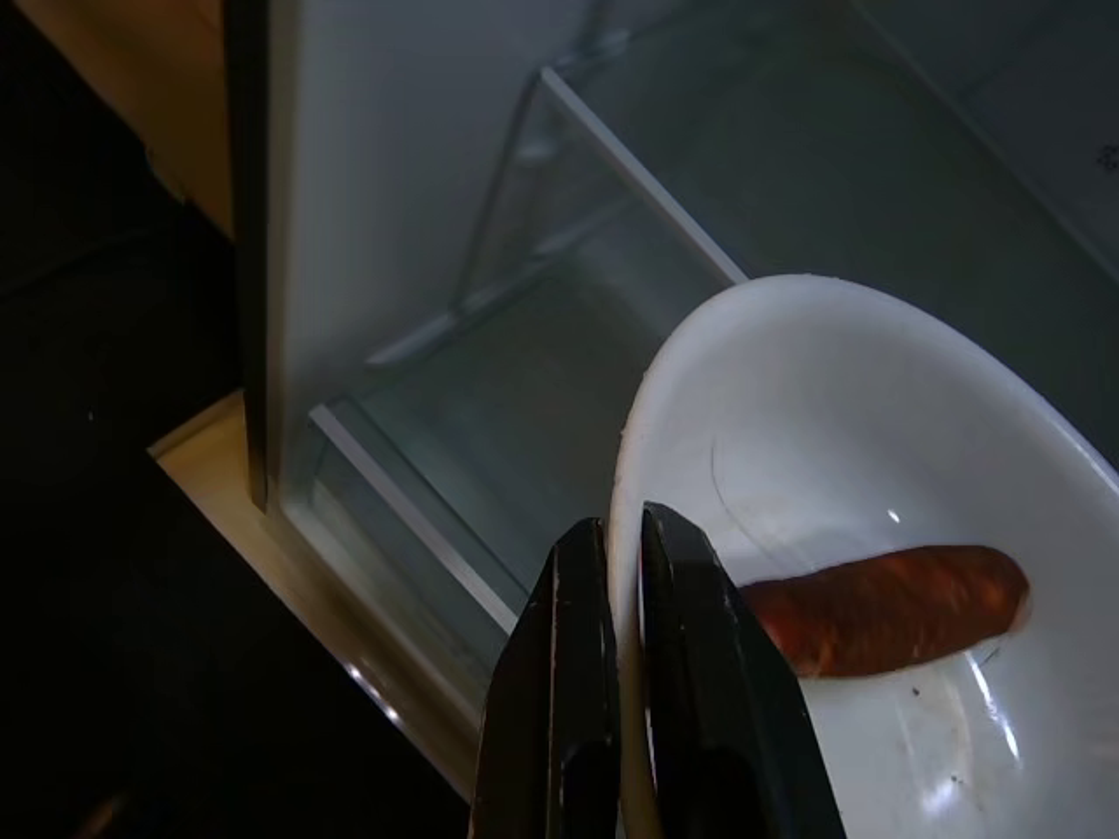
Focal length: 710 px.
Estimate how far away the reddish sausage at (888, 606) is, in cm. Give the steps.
Actual span ~ 2.4 cm
Opposite edges: (878, 557), (902, 668)
Apparent span = sqrt((902 - 878)**2 + (668 - 557)**2) = 114 px
Distance = focal length * actual span / apparent span = 710 * 2.4 / 114 = 14.9 cm
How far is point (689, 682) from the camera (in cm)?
7.1
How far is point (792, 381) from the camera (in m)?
0.15
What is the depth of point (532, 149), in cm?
34.6
